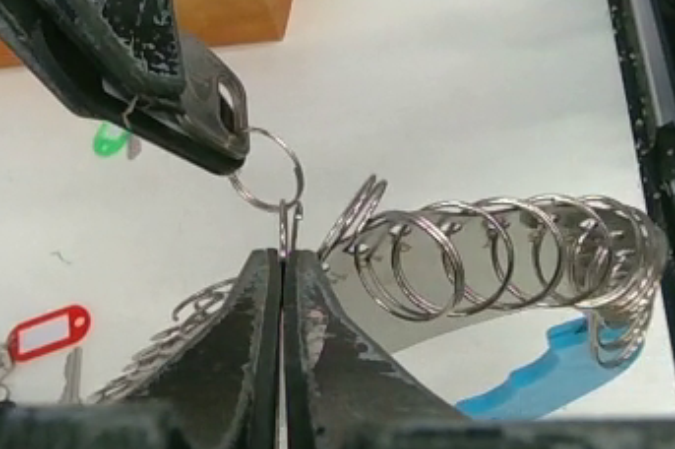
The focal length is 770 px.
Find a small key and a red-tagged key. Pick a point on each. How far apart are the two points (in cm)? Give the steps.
Small key: at (75, 375), depth ≈ 38.8 cm
Red-tagged key: at (58, 329), depth ≈ 40.6 cm
Gap in the image plane ≈ 2.4 cm
Depth gap = 40.6 - 38.8 = 1.8 cm
Distance = √(gap in the image plane² + depth gap²) = √(2.4² + 1.8²) = 3.0 cm
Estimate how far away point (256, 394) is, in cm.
8.2
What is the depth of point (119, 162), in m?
0.464
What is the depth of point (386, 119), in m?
0.424
